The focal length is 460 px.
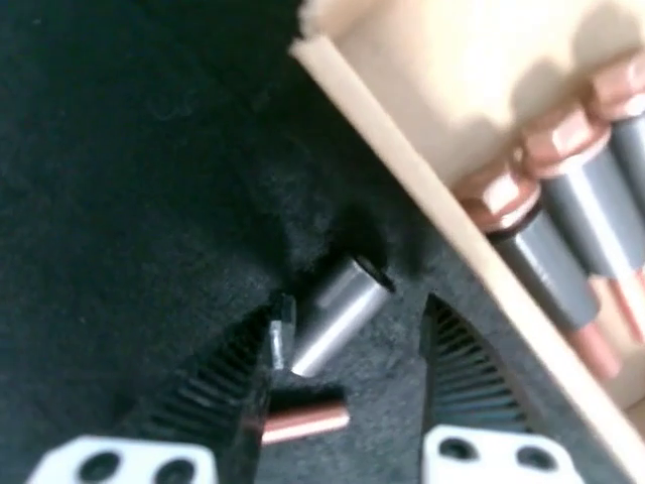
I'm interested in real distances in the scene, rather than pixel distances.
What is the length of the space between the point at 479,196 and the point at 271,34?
72 mm

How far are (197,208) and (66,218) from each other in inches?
1.51

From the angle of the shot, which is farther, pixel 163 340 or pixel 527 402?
pixel 163 340

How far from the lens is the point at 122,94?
0.128 m

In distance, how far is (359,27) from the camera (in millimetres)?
127

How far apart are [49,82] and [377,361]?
0.422 ft

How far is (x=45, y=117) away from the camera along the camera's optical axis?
12.8 centimetres

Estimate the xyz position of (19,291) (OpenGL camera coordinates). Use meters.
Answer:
(-0.091, -0.017, -0.141)

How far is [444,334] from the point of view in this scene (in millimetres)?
112

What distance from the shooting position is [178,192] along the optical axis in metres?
0.135

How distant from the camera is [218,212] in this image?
0.138 metres

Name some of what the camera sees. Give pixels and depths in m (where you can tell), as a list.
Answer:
- bolt [302,420]: 0.149 m
- loose grey sleeve [337,312]: 0.130 m
- box wall [402,182]

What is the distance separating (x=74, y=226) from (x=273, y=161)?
0.205 feet

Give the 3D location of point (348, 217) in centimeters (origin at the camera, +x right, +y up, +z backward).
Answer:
(1.0, 0.5, -14.0)

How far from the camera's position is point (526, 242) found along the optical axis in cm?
12.5

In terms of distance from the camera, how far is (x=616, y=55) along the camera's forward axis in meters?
0.130

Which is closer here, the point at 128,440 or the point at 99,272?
the point at 128,440

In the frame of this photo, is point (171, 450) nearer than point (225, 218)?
Yes
